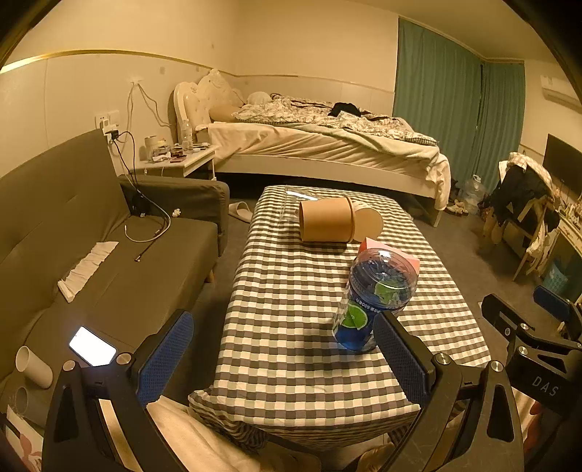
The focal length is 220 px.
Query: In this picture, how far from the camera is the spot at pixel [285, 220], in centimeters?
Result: ~46.7 cm
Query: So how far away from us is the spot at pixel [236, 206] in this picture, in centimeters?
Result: ~152.5 cm
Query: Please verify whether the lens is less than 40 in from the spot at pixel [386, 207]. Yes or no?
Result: yes
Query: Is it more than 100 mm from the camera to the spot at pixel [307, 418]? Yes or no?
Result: yes
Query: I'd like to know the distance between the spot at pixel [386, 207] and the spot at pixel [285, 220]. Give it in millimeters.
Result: ~300 mm
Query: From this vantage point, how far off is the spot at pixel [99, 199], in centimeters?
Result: ~67.5 cm
